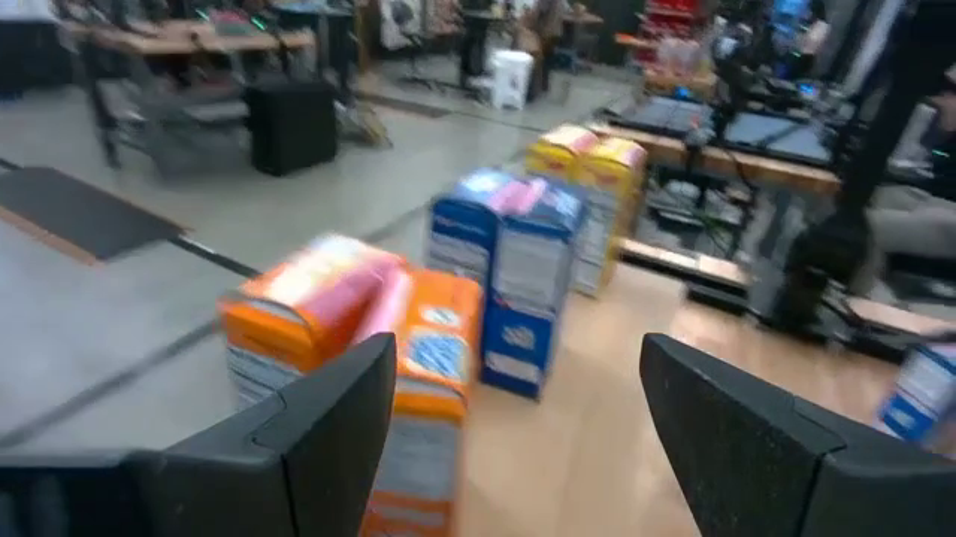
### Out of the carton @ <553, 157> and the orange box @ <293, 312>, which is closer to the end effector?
The orange box

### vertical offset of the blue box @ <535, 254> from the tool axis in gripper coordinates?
Down: 2.7 cm

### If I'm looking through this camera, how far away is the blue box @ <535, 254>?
26.8 cm

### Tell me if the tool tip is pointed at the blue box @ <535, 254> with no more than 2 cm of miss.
No

